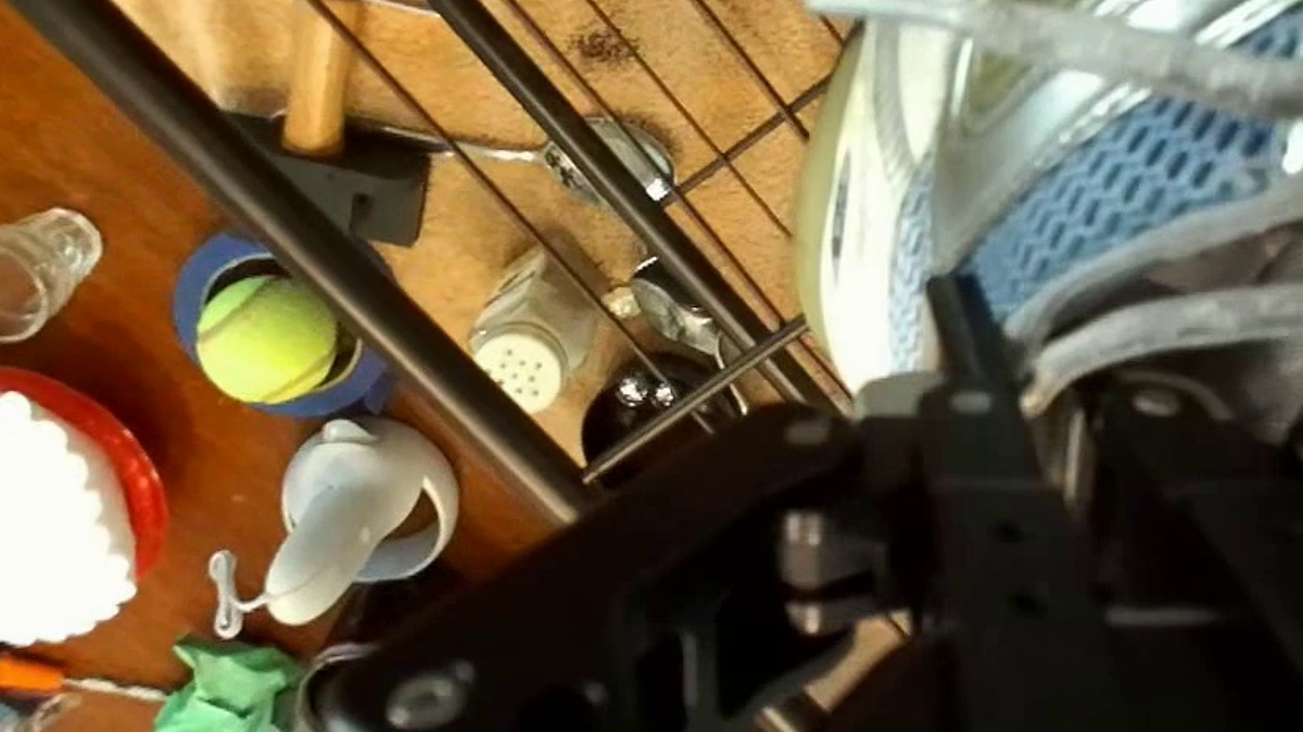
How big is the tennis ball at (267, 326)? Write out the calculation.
Real span ≈ 6.1 cm
Opposite edges: (267, 276), (267, 403)
Span in pixels = 403 - 276 = 127 px
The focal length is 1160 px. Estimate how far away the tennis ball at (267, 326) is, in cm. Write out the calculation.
Depth = focal length × real span / span in pixels = 1160 × 6.1 / 127 = 55.7 cm
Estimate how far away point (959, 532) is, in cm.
9.7
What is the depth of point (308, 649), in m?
0.66
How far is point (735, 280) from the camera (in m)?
0.59
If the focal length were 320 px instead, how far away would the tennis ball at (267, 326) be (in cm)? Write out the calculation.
Depth = focal length × real span / span in pixels = 320 × 6.1 / 127 = 15.4 cm
